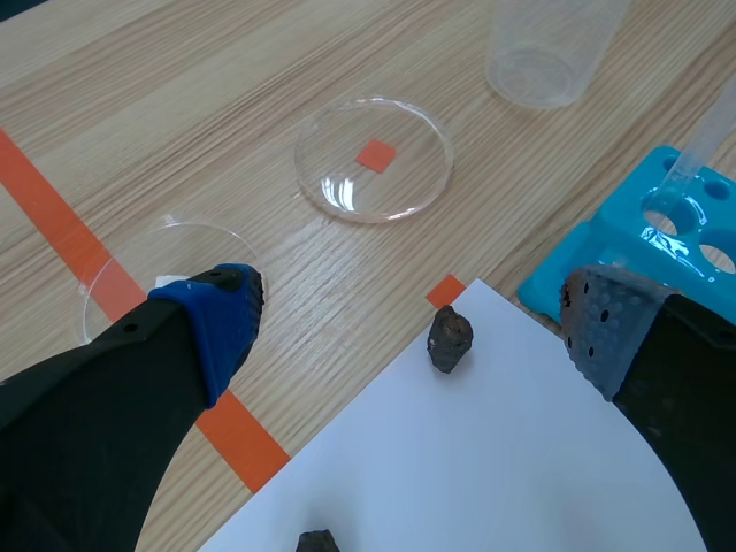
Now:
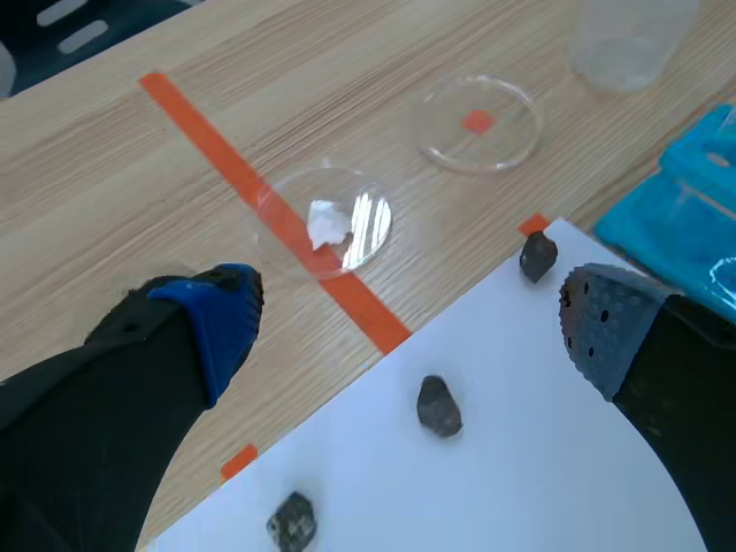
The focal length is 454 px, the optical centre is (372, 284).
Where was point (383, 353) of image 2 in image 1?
[253, 490]
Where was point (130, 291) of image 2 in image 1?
out of view
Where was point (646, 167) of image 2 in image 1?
[577, 205]
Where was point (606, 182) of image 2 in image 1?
[531, 227]
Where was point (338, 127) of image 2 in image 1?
[204, 167]
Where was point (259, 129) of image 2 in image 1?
[101, 174]
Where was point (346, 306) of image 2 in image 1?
[204, 423]
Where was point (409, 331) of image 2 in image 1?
[289, 454]
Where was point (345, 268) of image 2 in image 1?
hidden
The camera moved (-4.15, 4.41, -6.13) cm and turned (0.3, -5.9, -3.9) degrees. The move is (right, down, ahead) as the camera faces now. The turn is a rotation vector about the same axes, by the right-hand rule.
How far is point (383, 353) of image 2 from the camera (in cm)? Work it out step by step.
Same point in image 1: (253, 490)
Lens distortion: small
Without the rotation = (253, 490) rotated by (-0.3, 5.9, 3.9) degrees = (288, 481)
Shift in y = 481 - 353 = 128 px
Pixels from centre = 481 - 284 = 197 px
Depth = (focal length * move down - pixels from centre * move ahead) / shift = (454 * 4.41 - 197 * (-6.13)) / 128 = (2002.14 - (-1207.61)) / 128 = 3209.75 / 128 = 25.1 cm
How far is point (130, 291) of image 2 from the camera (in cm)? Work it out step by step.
Same point in image 1: out of view, so can't triangulate
Estimated depth ≈ 27.7 cm
